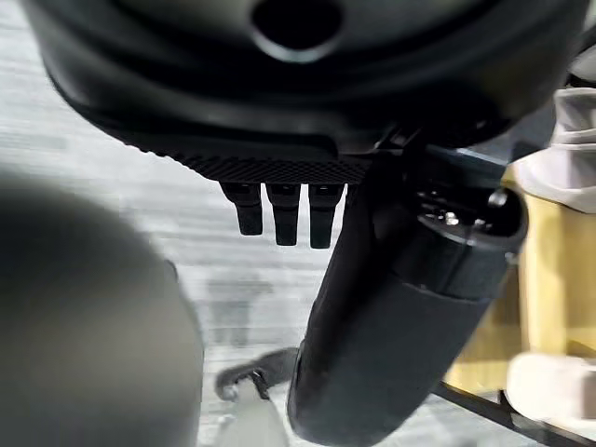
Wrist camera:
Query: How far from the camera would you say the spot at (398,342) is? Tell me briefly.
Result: In camera coordinates, the spot at (398,342) has a depth of 62 mm.
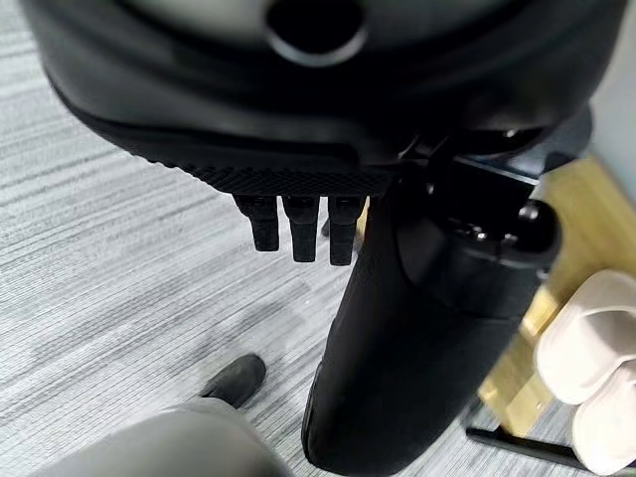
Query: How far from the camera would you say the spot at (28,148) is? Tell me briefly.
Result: In camera coordinates, the spot at (28,148) has a depth of 505 mm.
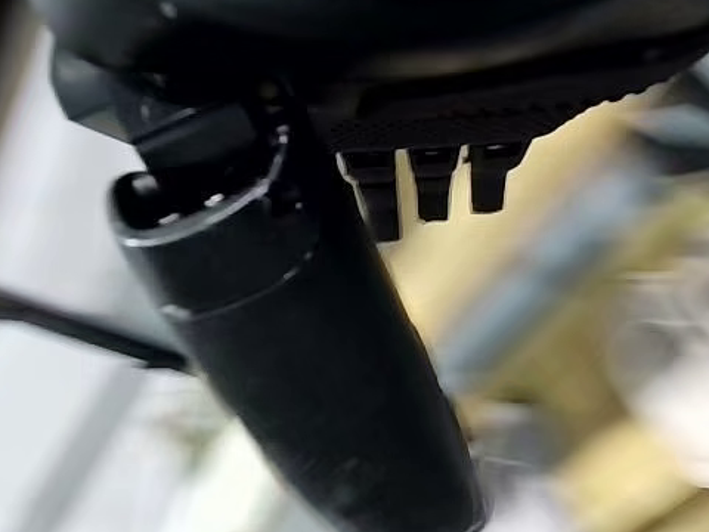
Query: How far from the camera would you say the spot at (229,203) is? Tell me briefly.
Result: In camera coordinates, the spot at (229,203) has a depth of 60 mm.
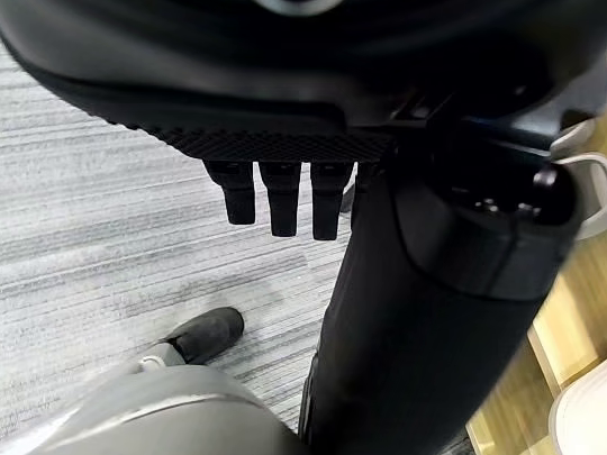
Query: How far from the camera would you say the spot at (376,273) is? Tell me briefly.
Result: In camera coordinates, the spot at (376,273) has a depth of 58 mm.
